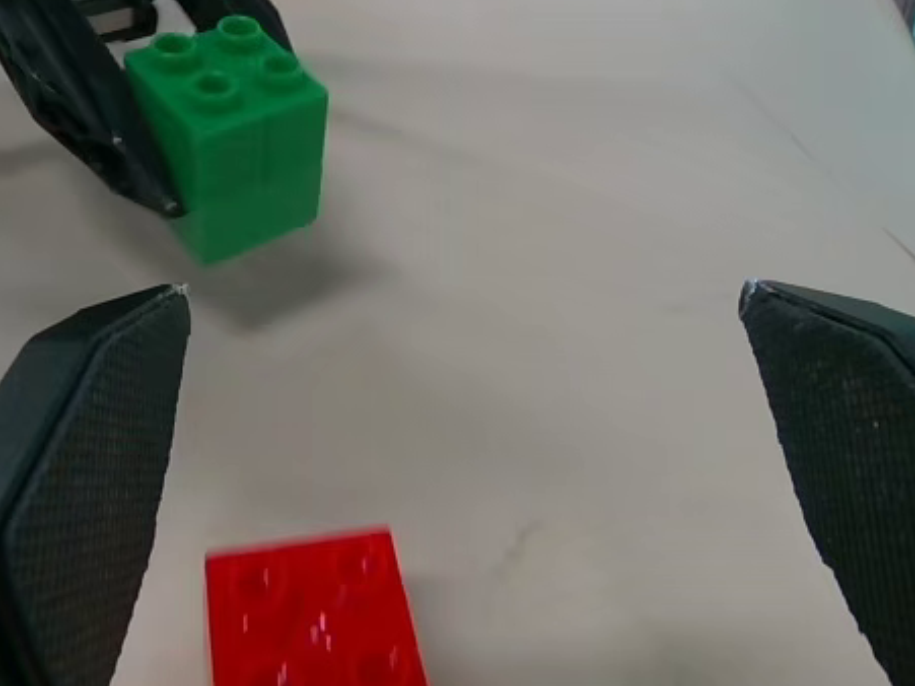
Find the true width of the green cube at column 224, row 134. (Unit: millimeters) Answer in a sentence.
In reality, the green cube at column 224, row 134 is 36 mm wide.
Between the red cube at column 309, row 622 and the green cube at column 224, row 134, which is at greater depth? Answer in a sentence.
Between the red cube at column 309, row 622 and the green cube at column 224, row 134, the more distant from the lens is the green cube.
